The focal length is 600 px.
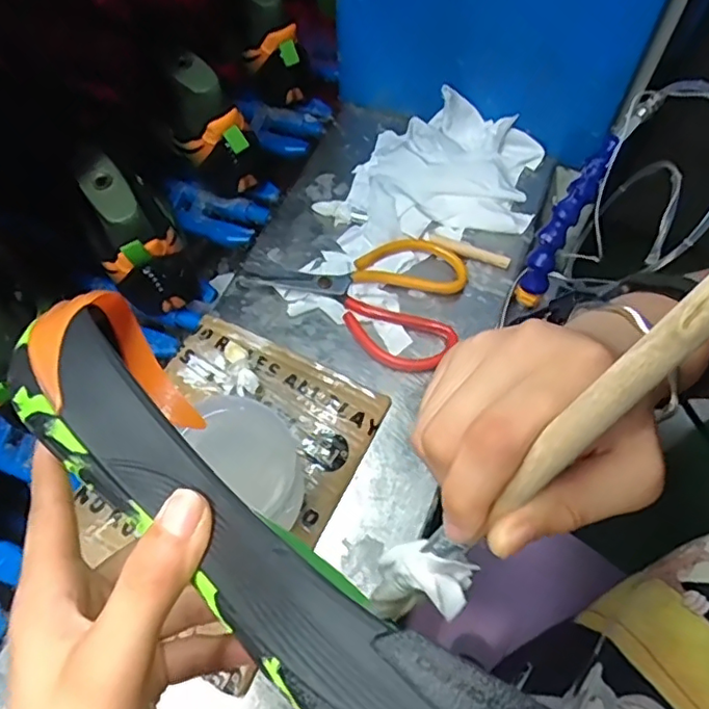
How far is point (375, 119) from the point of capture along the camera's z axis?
66.7 cm

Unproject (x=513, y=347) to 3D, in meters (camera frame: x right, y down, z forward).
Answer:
(0.050, -0.002, 0.190)

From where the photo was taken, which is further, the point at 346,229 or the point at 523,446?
the point at 346,229

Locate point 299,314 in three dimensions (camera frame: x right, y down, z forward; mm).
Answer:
(-48, -35, 531)

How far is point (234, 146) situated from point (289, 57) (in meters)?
0.15

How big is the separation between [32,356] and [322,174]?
0.46 metres

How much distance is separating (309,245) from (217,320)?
0.12m

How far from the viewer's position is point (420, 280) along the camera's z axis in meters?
0.54

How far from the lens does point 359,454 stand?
462 mm

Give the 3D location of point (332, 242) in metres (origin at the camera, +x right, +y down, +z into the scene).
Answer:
(-0.021, -0.105, 0.567)

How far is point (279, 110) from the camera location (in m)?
0.71

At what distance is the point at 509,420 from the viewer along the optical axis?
17.5 centimetres

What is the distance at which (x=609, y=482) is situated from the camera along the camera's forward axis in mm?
190

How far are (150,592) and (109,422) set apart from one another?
0.06m

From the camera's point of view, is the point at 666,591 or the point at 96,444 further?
the point at 666,591

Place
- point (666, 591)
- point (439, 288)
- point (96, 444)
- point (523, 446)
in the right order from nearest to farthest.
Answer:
point (523, 446), point (96, 444), point (666, 591), point (439, 288)

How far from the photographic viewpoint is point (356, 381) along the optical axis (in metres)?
0.50

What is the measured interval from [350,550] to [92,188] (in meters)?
0.34

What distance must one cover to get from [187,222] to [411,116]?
0.26 meters

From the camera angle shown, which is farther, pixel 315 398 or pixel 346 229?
pixel 346 229

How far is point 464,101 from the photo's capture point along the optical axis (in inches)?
23.96

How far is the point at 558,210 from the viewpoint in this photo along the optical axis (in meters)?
0.49

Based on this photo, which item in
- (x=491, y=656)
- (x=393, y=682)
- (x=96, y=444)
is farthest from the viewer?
(x=491, y=656)
